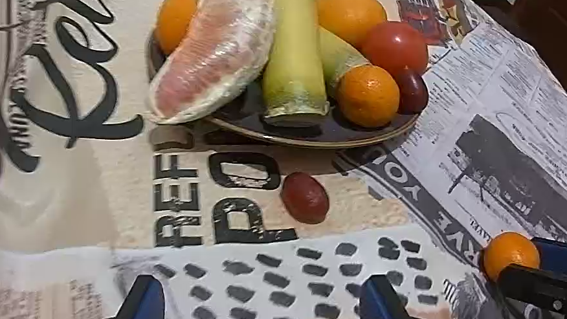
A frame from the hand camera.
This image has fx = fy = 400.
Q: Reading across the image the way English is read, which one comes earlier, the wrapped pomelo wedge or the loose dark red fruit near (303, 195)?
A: The wrapped pomelo wedge
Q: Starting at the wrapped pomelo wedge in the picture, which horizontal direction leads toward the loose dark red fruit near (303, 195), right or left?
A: Right
